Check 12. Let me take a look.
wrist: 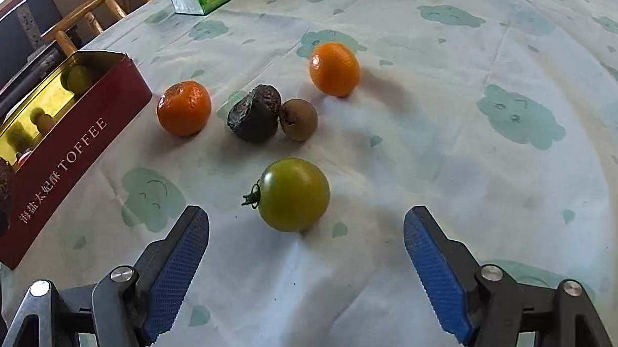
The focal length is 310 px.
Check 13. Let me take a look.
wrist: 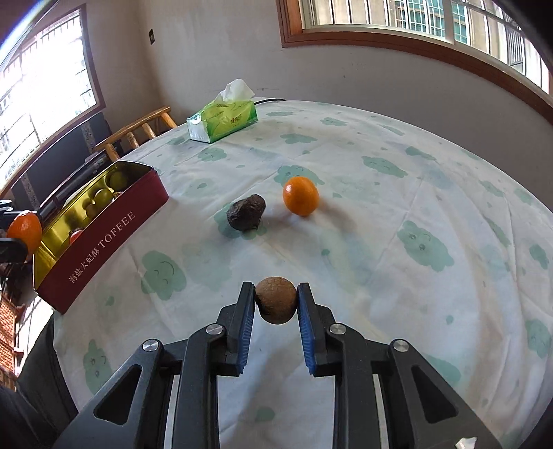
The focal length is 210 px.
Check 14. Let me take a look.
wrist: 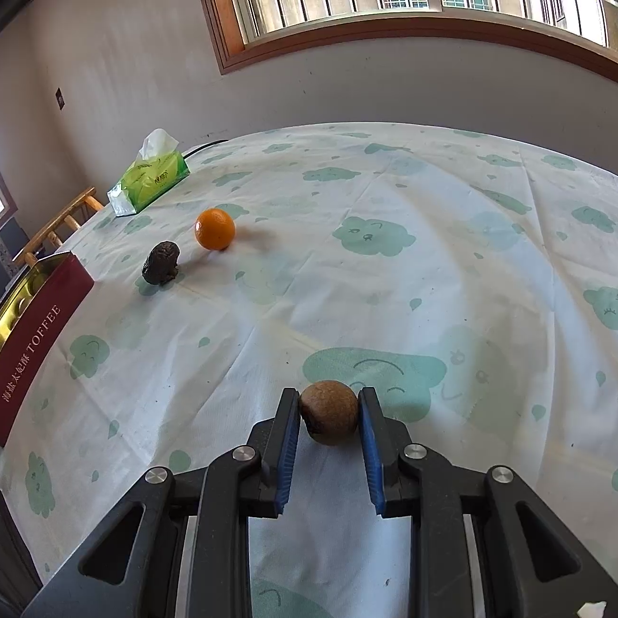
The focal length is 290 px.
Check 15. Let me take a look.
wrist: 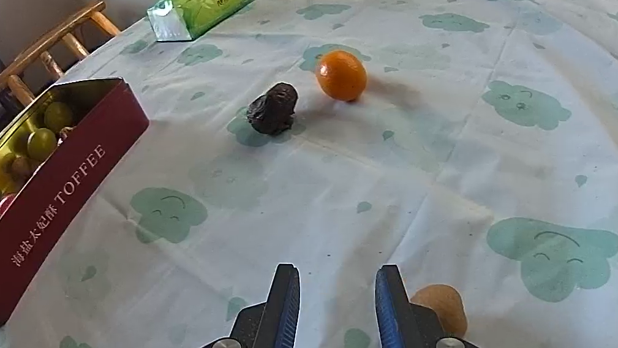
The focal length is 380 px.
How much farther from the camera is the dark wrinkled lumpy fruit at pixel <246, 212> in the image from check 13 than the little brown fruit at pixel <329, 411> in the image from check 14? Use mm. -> 80 mm
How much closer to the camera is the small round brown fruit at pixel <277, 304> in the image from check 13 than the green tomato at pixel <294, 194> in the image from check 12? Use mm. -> 32 mm
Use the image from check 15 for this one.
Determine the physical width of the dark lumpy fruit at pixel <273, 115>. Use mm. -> 38 mm
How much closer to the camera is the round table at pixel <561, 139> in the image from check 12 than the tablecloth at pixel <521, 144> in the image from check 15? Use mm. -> 63 mm
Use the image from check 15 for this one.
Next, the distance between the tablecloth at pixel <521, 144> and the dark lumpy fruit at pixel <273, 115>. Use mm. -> 160 mm
